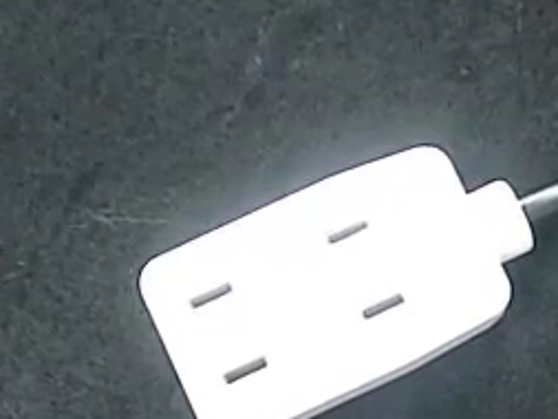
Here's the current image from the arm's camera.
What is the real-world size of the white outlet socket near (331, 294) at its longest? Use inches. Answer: Roughly 2.3 inches.
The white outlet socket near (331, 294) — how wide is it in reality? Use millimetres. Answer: Roughly 31 millimetres.
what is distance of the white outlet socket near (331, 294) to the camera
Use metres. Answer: Roughly 0.143 metres.
